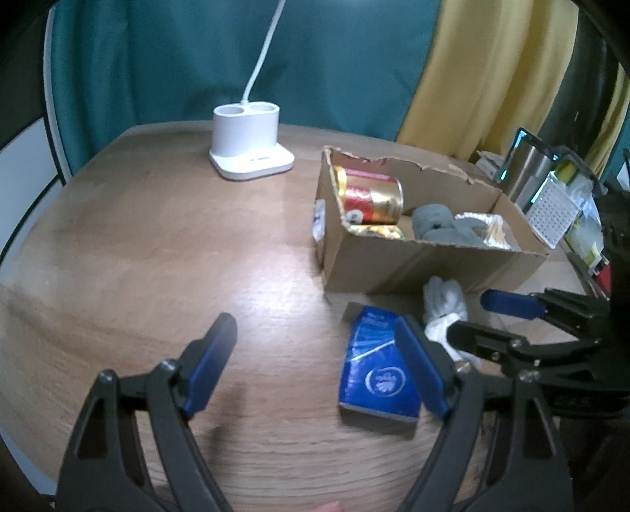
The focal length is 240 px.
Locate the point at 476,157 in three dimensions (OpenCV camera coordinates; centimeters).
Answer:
(45.4, -27.1, 52.0)

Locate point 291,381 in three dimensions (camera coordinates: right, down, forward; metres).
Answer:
(-0.014, 0.079, 0.136)

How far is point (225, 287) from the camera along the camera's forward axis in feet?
0.57

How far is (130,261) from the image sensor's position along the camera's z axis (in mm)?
169

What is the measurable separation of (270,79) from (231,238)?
1.133ft

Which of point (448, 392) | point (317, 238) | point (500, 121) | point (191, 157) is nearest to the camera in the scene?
point (448, 392)

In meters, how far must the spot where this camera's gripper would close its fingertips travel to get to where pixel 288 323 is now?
0.04

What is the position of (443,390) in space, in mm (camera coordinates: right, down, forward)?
(43, 44, 61)

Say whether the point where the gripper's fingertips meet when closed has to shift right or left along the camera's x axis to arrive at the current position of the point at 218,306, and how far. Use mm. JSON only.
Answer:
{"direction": "left", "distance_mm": 68}

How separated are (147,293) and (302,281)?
126 millimetres

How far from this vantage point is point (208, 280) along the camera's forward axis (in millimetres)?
175

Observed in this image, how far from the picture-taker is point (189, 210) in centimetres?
22.4

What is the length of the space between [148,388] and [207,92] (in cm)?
49.4

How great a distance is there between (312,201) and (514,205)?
0.27 metres

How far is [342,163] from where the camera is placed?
0.22 metres

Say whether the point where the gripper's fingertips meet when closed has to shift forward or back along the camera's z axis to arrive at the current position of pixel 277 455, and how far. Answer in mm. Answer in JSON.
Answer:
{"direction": "back", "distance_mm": 28}

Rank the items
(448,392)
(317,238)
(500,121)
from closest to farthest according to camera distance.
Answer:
(448,392) < (317,238) < (500,121)

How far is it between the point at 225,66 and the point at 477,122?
1.914 ft

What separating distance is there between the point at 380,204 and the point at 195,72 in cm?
42.8

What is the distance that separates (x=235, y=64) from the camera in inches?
12.65

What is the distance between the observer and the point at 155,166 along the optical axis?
0.27 metres

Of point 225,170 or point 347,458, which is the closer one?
point 347,458

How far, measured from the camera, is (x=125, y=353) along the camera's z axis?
12.0 centimetres

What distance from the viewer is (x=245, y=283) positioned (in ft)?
0.59

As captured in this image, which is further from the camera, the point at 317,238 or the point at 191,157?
the point at 191,157

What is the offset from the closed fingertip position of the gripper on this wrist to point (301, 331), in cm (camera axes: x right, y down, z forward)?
(-0.8, 1.8, 3.1)

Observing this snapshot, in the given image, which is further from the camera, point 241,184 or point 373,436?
point 241,184
